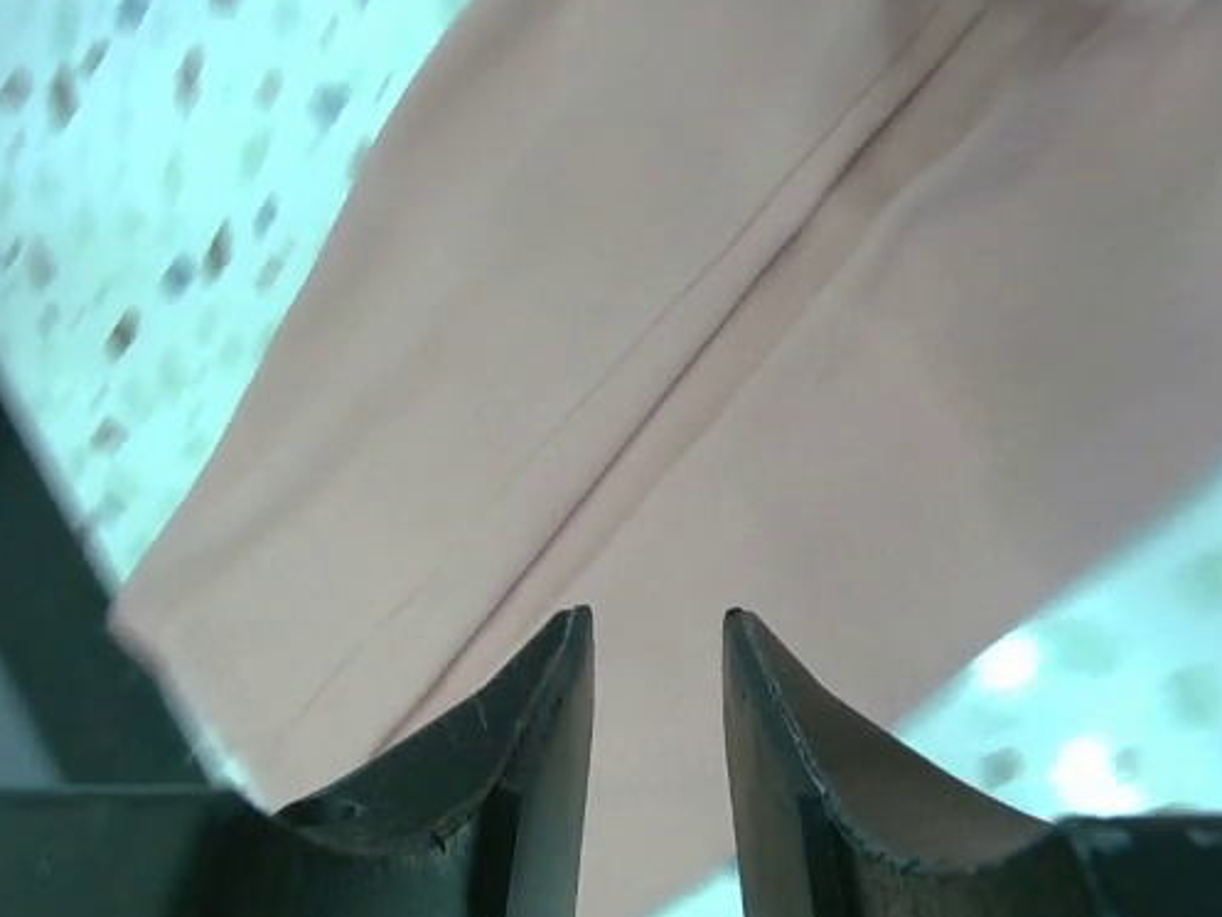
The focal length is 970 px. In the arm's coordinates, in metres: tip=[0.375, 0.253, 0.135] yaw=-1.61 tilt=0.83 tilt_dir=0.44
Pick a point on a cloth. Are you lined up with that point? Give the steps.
Cloth: at (817, 269)
Going straight down, the gripper lands at: (866, 519)
Error right in the image ≈ -0.015 m
Error up in the image ≈ 0.064 m
Image right, in the arm's axes = (cos(yaw), sin(yaw)) = (cos(-1.61), sin(-1.61)) = (-0.039, -0.999)
Image up, in the arm's axes = (-sin(yaw), cos(yaw)) = (0.999, -0.039)
Move = error right * image right + error up * image up = -0.015 * (-0.039, -0.999) + 0.064 * (0.999, -0.039) = (0.065, 0.012) m
New position = tip + move = (0.375, 0.253) + (0.065, 0.012) = (0.440, 0.265) m
Distance to move = sqrt(0.065^2 + 0.012^2) = 0.066 m
Lined up (within 0.02 m)? 0.066 >= 0.02, so no
